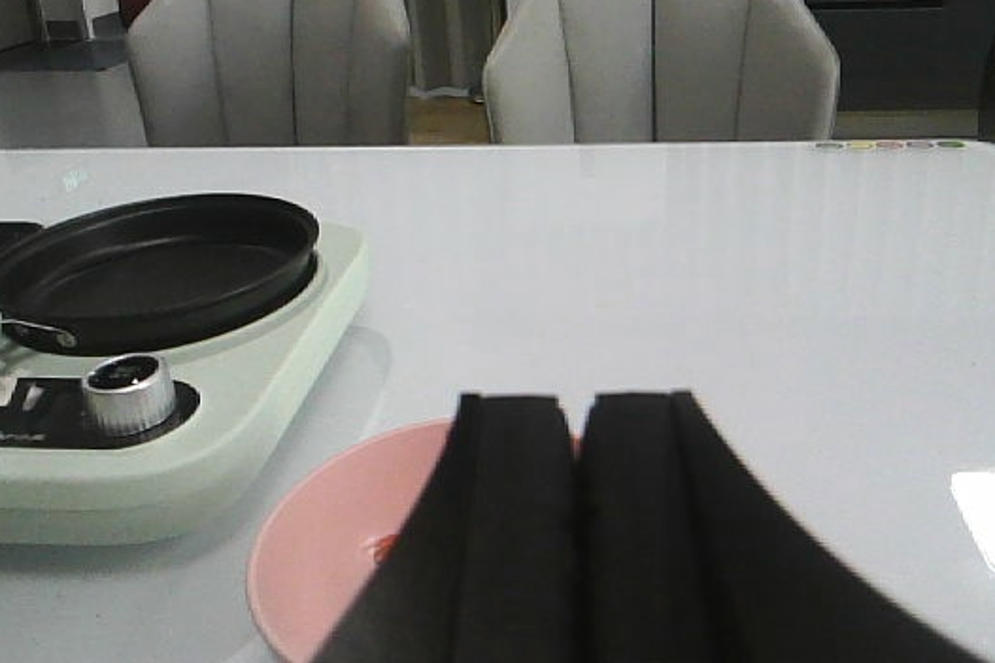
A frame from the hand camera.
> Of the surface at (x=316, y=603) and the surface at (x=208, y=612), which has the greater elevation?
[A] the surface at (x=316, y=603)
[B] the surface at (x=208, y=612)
A
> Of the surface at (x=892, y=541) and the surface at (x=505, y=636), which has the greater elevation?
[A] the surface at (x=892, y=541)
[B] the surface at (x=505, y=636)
B
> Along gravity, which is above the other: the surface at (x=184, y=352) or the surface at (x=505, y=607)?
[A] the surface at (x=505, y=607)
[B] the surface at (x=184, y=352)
A
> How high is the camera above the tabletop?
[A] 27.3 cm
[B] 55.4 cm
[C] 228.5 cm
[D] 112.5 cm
A
